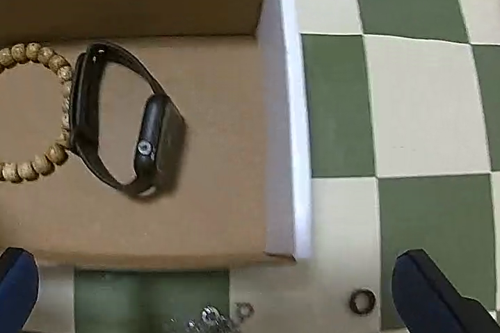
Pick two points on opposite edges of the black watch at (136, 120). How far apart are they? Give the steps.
Actual span: about 5.6 cm
Endpoints: (69, 114), (184, 125)
Span in pixels = sqrt((184 - 69)^2 + (125 - 114)^2) = 116 px
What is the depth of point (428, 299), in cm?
8.5
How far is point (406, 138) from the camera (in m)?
0.214
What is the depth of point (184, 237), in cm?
19.9
